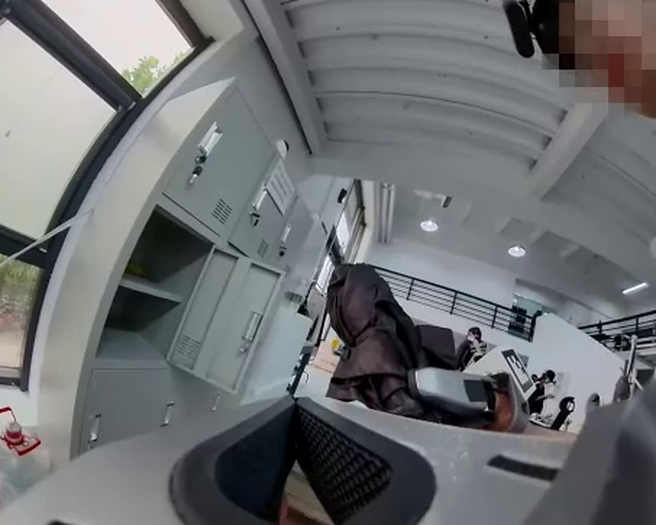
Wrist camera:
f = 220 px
(1) For this image, determine the depth of the spot at pixel (157, 176).
[1] 1.711 meters [2] 0.854 meters [3] 0.426 meters
Solution: 3
(2) Is the spot at pixel (233, 211) farther from the camera than the spot at pixel (300, 253), or is it the other way around?
[1] the spot at pixel (233, 211) [2] the spot at pixel (300, 253)
Solution: 2
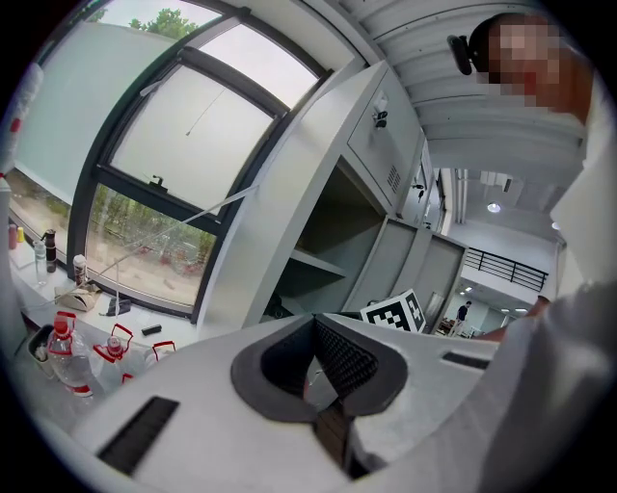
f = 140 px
(3) For this image, determine the depth of the spot at pixel (321, 312).
[1] 0.259 meters [2] 0.471 meters
Solution: 2
(4) Is the spot at pixel (185, 216) farther from the camera than the spot at pixel (338, 148), or is it the other way around?
[1] the spot at pixel (185, 216) [2] the spot at pixel (338, 148)
Solution: 1
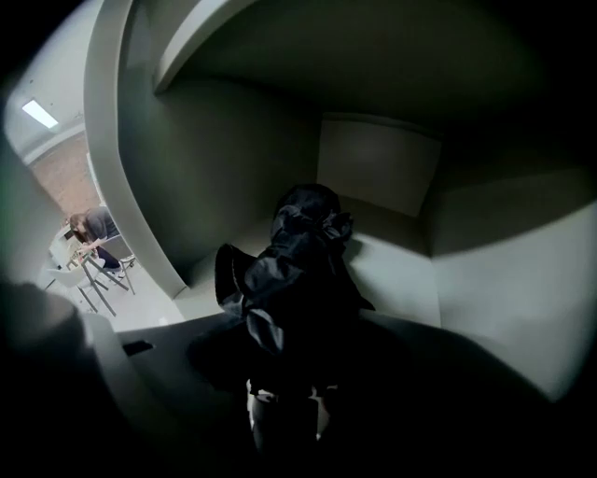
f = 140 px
(5) For this image, determine the depth of the spot at pixel (199, 119).
[1] 0.151 meters [2] 0.100 meters
Solution: 2
(6) Is the spot at pixel (359, 129) farther from the camera than the spot at pixel (171, 196), or is it the other way around?
[1] the spot at pixel (171, 196) [2] the spot at pixel (359, 129)
Solution: 2
